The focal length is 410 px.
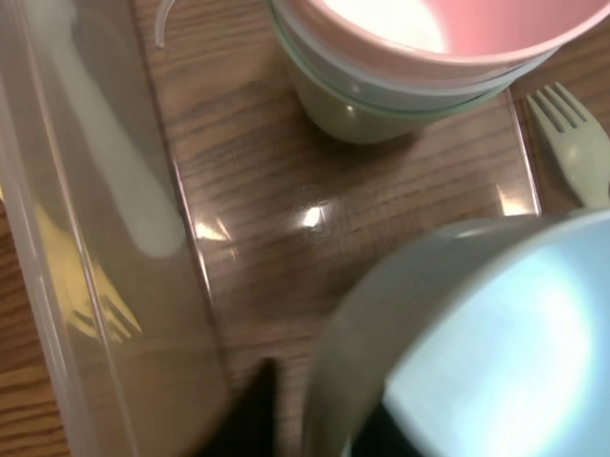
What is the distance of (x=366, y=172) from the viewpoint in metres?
0.191

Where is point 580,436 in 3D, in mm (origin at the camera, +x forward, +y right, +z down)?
(103, 71, 53)

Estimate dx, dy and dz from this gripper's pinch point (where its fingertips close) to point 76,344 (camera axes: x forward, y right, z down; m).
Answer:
(0.007, -0.057, -0.005)

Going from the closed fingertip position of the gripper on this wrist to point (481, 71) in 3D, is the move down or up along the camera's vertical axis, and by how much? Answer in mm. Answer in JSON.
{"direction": "up", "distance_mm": 62}

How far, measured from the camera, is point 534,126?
0.190 meters

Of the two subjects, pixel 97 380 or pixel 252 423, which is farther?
pixel 97 380

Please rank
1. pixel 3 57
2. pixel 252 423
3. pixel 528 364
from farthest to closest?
pixel 3 57
pixel 528 364
pixel 252 423

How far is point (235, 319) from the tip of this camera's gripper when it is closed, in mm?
101

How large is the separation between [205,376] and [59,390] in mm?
102

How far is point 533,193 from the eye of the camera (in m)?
0.191

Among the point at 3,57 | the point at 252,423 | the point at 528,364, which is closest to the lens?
the point at 252,423

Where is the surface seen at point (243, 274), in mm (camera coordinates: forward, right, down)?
(190, -28, 21)

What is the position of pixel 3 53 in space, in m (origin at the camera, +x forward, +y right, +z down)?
(0.185, -0.135, -0.078)

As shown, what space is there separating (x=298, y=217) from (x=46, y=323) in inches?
4.46

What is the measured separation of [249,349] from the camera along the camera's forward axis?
0.190m

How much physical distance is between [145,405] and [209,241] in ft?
0.307

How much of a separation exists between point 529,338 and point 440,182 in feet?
0.334

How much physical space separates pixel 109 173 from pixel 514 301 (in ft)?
0.559

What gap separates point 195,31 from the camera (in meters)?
0.190

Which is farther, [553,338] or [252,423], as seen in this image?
[553,338]

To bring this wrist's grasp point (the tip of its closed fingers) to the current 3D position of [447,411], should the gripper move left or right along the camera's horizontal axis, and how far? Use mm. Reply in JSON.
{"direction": "right", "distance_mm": 34}

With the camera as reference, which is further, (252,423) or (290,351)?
(290,351)

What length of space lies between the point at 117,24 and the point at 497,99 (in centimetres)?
17.9

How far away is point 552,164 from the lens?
7.48 inches

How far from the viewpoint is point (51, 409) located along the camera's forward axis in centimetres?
19.0

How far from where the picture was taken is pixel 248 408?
69 mm

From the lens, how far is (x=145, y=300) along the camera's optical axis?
189 millimetres
